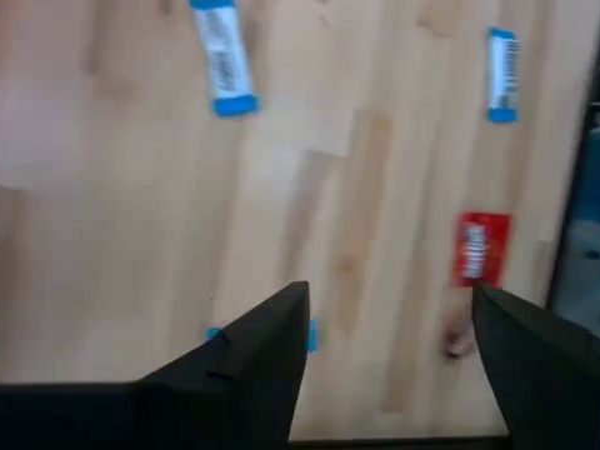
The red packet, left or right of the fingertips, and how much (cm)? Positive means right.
12.4

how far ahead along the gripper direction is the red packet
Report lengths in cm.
31.3

